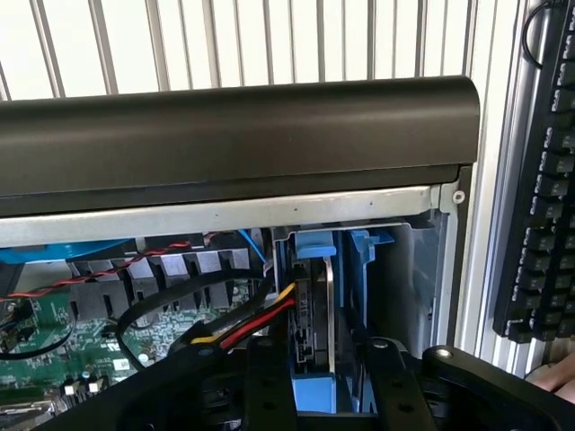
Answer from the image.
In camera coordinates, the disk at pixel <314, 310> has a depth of 16.5 centimetres.
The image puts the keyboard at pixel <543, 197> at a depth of 29.7 centimetres.
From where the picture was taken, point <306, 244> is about 14.7 centimetres away.
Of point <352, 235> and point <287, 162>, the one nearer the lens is point <287, 162>.
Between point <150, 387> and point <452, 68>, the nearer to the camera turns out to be point <150, 387>.
